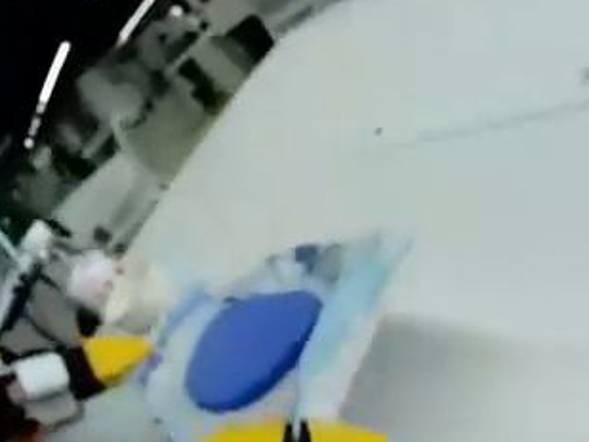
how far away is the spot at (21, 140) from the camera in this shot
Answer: 161.3 in
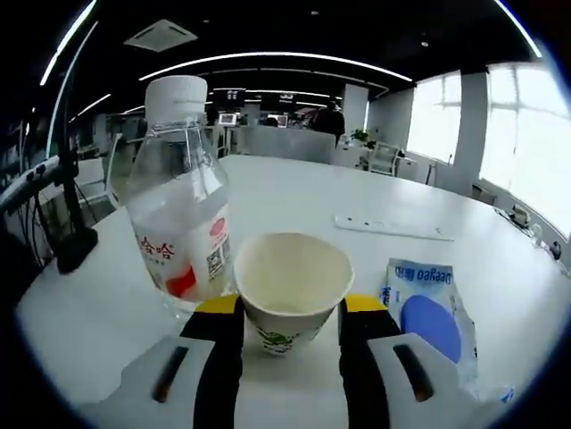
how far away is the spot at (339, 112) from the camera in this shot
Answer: 87.0 in
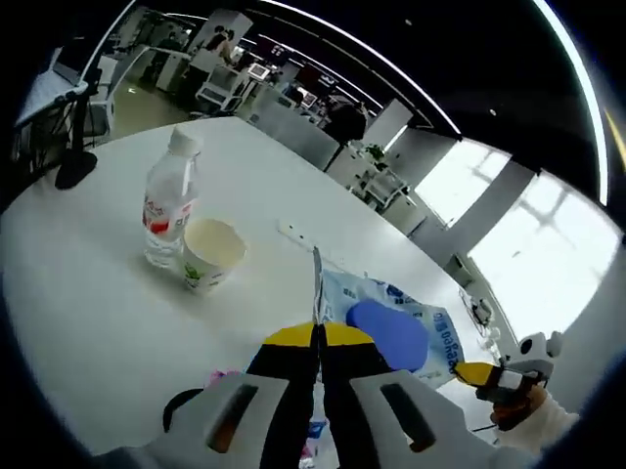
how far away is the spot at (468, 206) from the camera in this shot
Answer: 101.7 in
